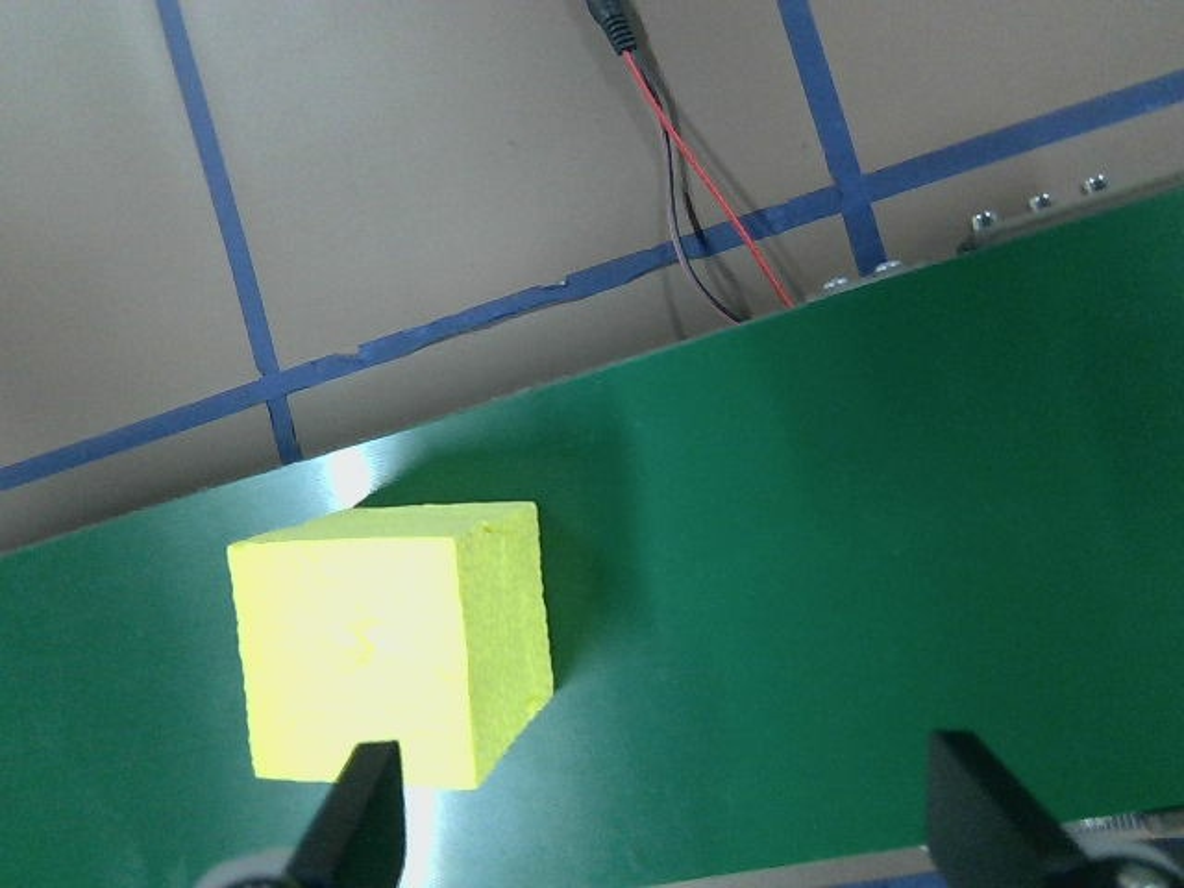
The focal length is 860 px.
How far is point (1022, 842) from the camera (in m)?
0.112
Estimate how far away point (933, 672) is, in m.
0.230
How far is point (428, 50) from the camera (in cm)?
33.7
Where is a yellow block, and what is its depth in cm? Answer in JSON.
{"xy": [393, 624], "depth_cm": 20.8}
